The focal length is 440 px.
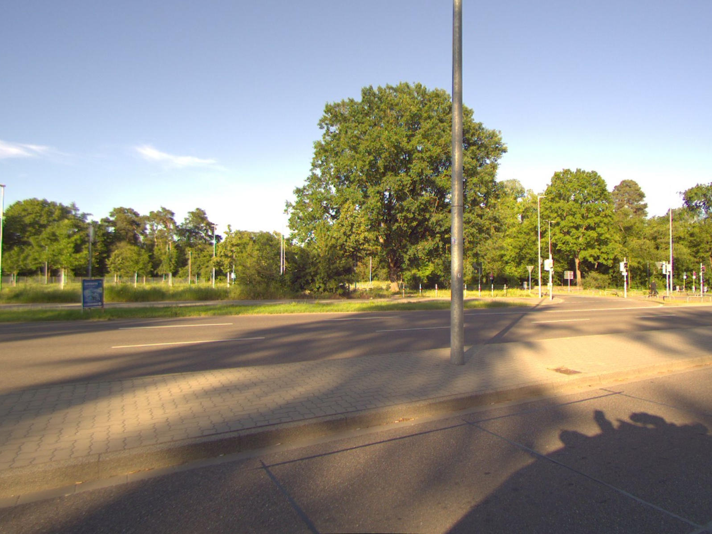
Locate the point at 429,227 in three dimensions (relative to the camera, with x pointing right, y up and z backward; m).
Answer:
(7.55, 3.89, -44.81)

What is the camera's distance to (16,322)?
12.4 metres

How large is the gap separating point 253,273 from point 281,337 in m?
17.6

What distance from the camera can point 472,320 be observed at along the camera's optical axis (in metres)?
13.2

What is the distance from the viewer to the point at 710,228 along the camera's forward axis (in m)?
70.0

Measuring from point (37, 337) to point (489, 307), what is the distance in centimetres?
1633

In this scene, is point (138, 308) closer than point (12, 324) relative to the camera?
No

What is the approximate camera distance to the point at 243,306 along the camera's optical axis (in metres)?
17.3

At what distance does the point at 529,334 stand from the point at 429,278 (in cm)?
4449

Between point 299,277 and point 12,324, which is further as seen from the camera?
point 299,277

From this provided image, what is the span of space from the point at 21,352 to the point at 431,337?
7533mm

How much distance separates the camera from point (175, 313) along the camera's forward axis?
15.4 meters

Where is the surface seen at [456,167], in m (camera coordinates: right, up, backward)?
(1.51, 1.44, -6.54)

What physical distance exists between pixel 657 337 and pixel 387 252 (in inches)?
1387

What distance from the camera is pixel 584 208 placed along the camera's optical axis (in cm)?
7498

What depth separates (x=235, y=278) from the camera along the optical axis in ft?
86.5

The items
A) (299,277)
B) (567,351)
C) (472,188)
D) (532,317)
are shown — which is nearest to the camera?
(567,351)

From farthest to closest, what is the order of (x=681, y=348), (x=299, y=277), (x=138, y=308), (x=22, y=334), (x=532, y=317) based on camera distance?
(x=299, y=277) → (x=138, y=308) → (x=532, y=317) → (x=22, y=334) → (x=681, y=348)

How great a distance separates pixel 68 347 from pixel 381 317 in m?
8.27

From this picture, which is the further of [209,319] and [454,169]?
[209,319]

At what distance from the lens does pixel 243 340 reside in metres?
9.00

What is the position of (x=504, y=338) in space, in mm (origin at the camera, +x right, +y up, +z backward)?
(3094, -1428, -8985)

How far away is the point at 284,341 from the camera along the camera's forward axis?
8654 millimetres
